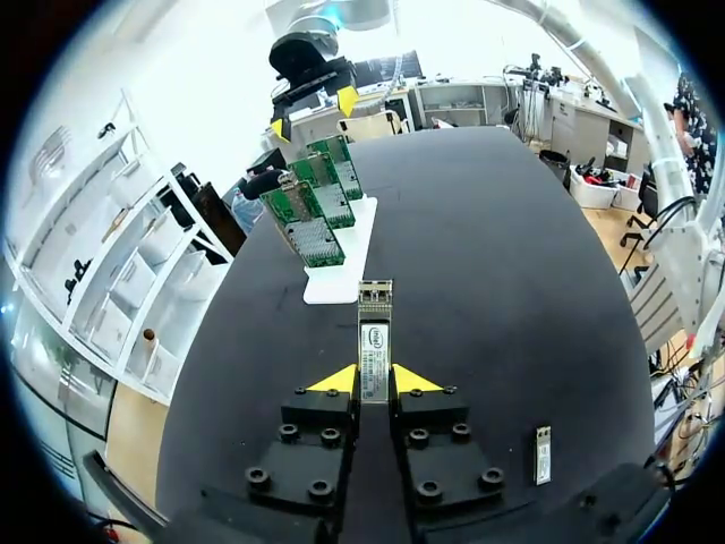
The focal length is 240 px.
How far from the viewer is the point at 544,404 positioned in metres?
0.158

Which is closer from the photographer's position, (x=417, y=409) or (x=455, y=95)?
(x=417, y=409)

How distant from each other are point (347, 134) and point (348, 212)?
1765mm

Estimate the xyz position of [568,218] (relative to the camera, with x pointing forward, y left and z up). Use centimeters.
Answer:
(28.7, -32.0, 9.7)

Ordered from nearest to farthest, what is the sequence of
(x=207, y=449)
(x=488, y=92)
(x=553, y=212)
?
(x=207, y=449) < (x=553, y=212) < (x=488, y=92)

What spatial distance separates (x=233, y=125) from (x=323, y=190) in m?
2.686

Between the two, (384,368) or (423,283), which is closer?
(384,368)

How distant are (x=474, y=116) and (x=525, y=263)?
2.904 meters

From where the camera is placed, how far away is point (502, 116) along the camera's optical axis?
2017 mm

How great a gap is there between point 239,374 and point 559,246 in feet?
1.569

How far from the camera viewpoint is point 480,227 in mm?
324

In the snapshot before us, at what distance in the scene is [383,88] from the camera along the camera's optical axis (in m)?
2.027

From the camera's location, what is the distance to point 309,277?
34.5 centimetres

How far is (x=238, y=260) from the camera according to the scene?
0.444 meters

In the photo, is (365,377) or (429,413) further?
(365,377)

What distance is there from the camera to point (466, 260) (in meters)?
0.294

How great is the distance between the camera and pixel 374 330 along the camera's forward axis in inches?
3.90

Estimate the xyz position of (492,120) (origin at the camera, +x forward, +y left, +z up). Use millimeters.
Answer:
(2094, -1387, 1833)

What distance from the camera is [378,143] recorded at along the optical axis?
2.196 ft

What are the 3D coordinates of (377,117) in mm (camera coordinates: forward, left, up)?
(1501, -31, 1200)

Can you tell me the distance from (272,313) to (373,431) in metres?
0.217

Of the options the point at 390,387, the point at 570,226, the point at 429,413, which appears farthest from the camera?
the point at 570,226

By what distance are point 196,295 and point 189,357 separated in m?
1.354
